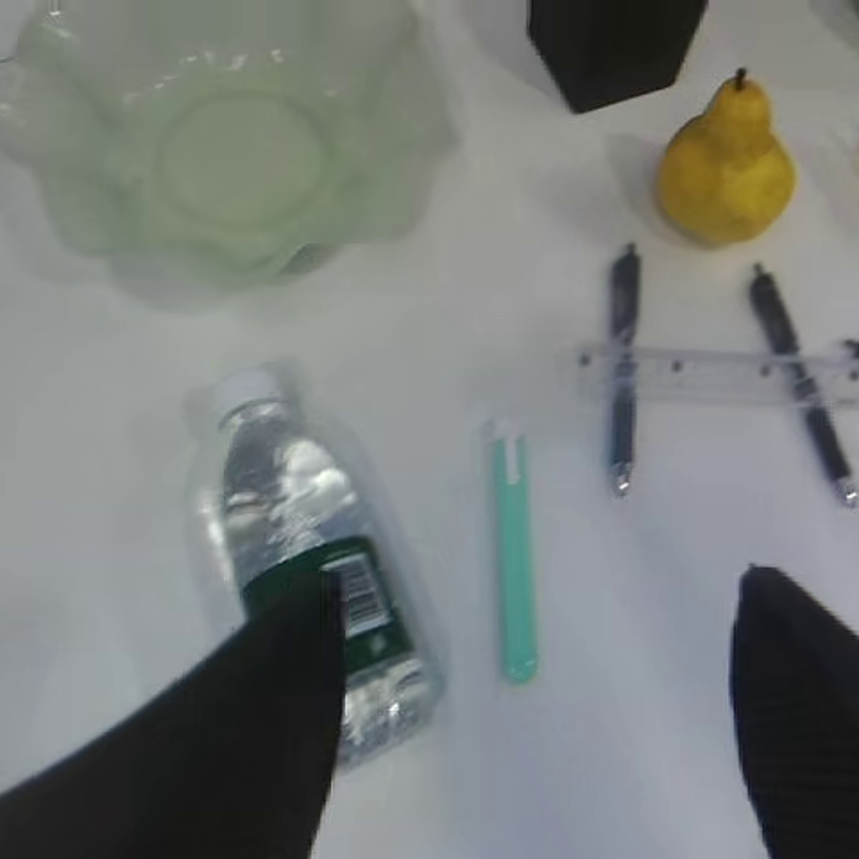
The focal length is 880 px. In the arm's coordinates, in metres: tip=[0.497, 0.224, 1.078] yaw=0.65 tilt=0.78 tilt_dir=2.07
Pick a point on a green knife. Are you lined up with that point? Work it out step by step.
Green knife: pixel (514, 552)
Spot straight below the gripper: (425, 733)
Offset right in the image: about 0.038 m
Offset up in the image: about 0.082 m
Image right, in the arm's axes = (cos(yaw), sin(yaw)) = (cos(0.65), sin(0.65)) = (0.796, 0.605)
Image up, in the arm's axes = (-sin(yaw), cos(yaw)) = (-0.605, 0.796)
Move = offset right * image right + offset up * image up = 0.038 * (0.796, 0.605) + 0.082 * (-0.605, 0.796) = (-0.019, 0.088) m
New position = tip + move = (0.497, 0.224) + (-0.019, 0.088) = (0.478, 0.312) m
Length of the move = sqrt((-0.019)^2 + 0.088^2) = 0.090 m
Lined up (within 0.02 m)? 0.090 >= 0.02, so no
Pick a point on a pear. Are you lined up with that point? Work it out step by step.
Pear: pixel (725, 167)
Spot straight below the gripper: (425, 733)
Offset right in the image: about 0.139 m
Offset up in the image: about 0.277 m
Image right, in the arm's axes = (cos(yaw), sin(yaw)) = (cos(0.65), sin(0.65)) = (0.796, 0.605)
Image up, in the arm's axes = (-sin(yaw), cos(yaw)) = (-0.605, 0.796)
Move = offset right * image right + offset up * image up = 0.139 * (0.796, 0.605) + 0.277 * (-0.605, 0.796) = (-0.057, 0.305) m
New position = tip + move = (0.497, 0.224) + (-0.057, 0.305) = (0.440, 0.529) m
Length of the move = sqrt((-0.057)^2 + 0.305^2) = 0.310 m
Lined up (within 0.02 m)? 0.310 >= 0.02, so no
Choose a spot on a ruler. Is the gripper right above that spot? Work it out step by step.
Ruler: pixel (718, 374)
Spot straight below the gripper: (425, 733)
Offset right in the image: about 0.148 m
Offset up in the image: about 0.183 m
Image right, in the arm's axes = (cos(yaw), sin(yaw)) = (cos(0.65), sin(0.65)) = (0.796, 0.605)
Image up, in the arm's axes = (-sin(yaw), cos(yaw)) = (-0.605, 0.796)
Move = offset right * image right + offset up * image up = 0.148 * (0.796, 0.605) + 0.183 * (-0.605, 0.796) = (0.007, 0.235) m
New position = tip + move = (0.497, 0.224) + (0.007, 0.235) = (0.504, 0.459) m
Length of the move = sqrt(0.007^2 + 0.235^2) = 0.235 m
Lined up (within 0.02 m)? 0.235 >= 0.02, so no
